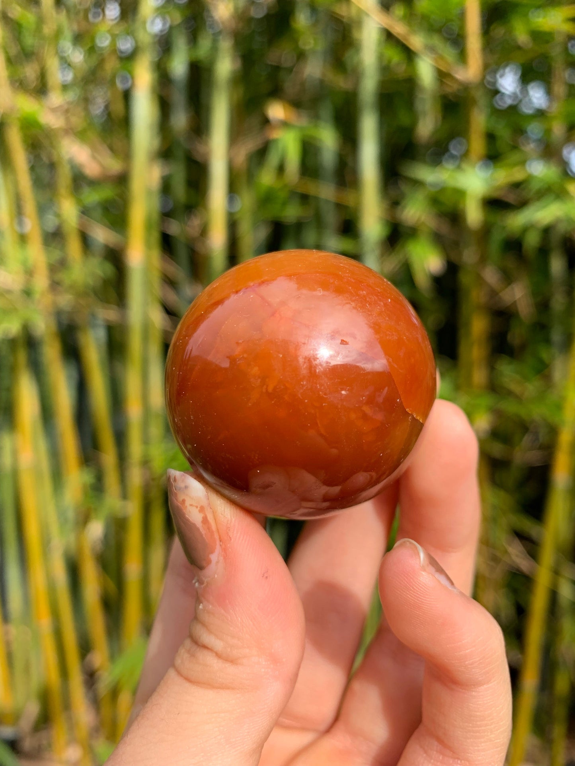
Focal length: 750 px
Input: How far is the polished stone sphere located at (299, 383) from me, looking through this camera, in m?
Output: Roughly 0.130 m
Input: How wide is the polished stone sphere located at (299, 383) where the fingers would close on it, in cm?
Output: Roughly 4.8 cm
